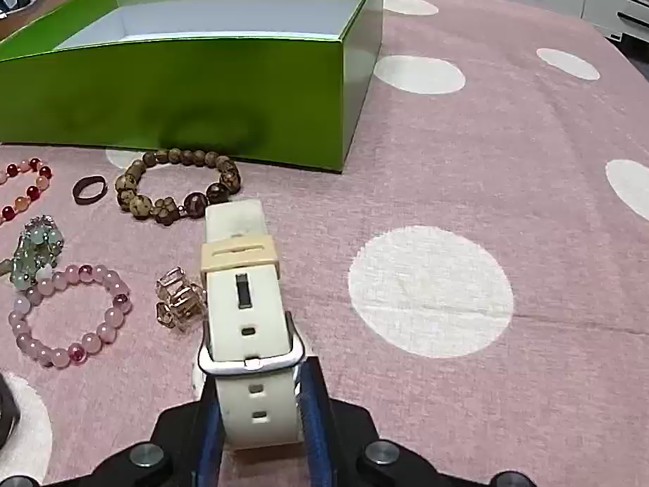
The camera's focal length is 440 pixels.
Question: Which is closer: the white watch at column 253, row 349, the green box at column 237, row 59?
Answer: The white watch is in front.

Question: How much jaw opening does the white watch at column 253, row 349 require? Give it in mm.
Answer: Roughly 22 mm.

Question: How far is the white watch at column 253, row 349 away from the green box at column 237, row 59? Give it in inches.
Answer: Somewhere around 5.6 in.

